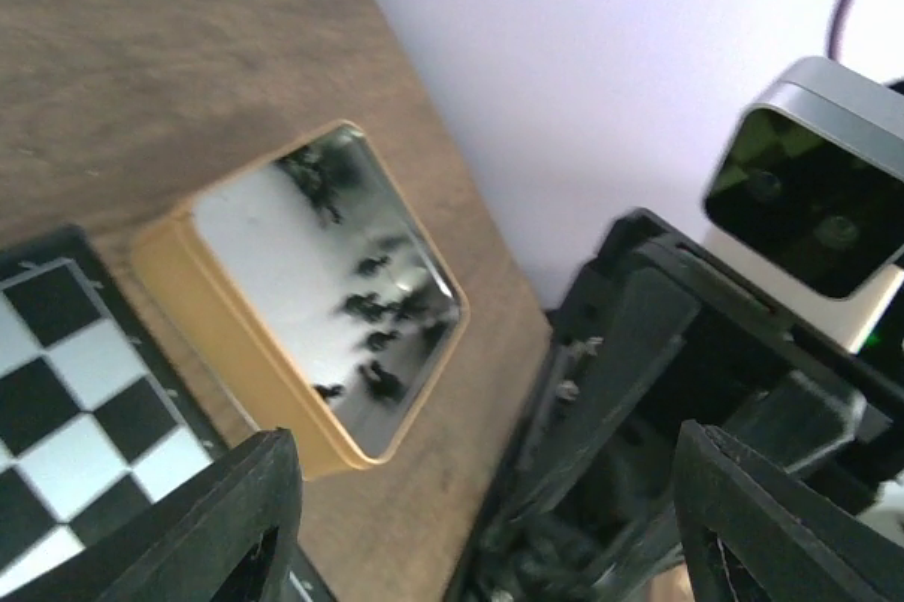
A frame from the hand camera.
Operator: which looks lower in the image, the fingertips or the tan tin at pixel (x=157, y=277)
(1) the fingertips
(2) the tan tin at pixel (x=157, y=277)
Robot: 1
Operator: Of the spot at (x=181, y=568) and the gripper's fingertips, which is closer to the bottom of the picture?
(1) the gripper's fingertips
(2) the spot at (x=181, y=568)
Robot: 2
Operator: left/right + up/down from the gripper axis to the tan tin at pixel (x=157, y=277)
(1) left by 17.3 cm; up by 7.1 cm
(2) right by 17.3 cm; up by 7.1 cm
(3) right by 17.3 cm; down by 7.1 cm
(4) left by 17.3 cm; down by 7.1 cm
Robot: 4
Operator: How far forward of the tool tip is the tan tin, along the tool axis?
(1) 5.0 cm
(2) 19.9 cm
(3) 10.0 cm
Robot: 2
